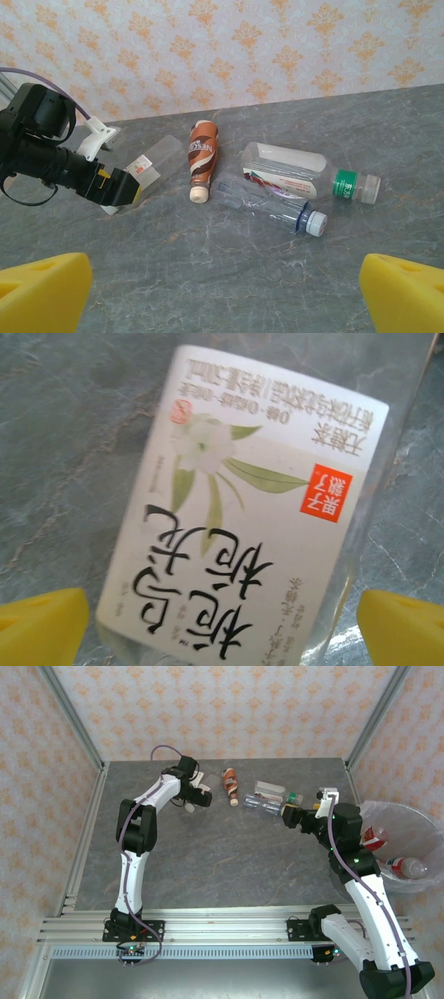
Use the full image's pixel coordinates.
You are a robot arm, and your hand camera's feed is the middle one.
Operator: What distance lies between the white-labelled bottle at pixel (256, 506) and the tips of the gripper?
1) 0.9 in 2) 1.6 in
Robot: 2
